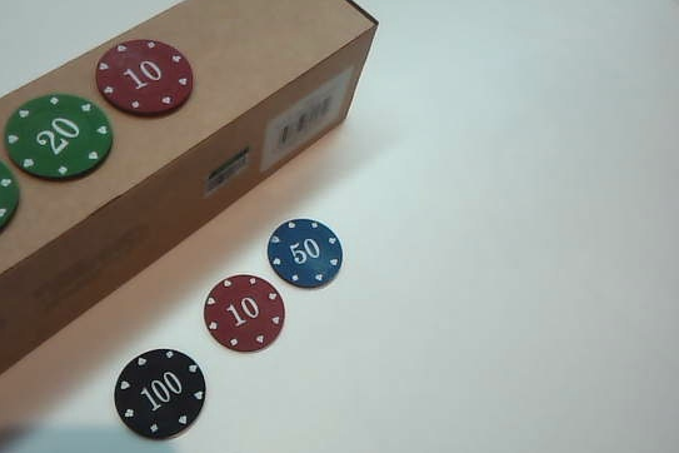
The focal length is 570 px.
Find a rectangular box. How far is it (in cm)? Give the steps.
Position in the image: (274, 43)
Opposite edges: (16, 90), (146, 266)
Apparent size = √((146 - 16)² + (266 - 90)²) = 219 px
Physical size ≈ 8.9 cm
Distance from the camera = focal length · physical size / apparent size = 570 · 8.9 / 219 = 23.2 cm
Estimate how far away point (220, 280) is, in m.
0.275
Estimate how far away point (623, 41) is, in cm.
39.8
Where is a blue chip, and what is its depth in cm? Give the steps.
Position in the image: (305, 250)
Opposite edges: (268, 253), (342, 253)
Apparent size = 342 - 268 = 74 px
Physical size ≈ 3.8 cm
Distance from the camera = focal length · physical size / apparent size = 570 · 3.8 / 74 = 29.3 cm
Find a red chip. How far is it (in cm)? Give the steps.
Position in the image: (144, 75)
Opposite edges: (96, 77), (191, 77)
Apparent size = 191 - 96 = 95 px
Physical size ≈ 3.8 cm
Distance from the camera = focal length · physical size / apparent size = 570 · 3.8 / 95 = 22.8 cm
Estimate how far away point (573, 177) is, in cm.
33.9
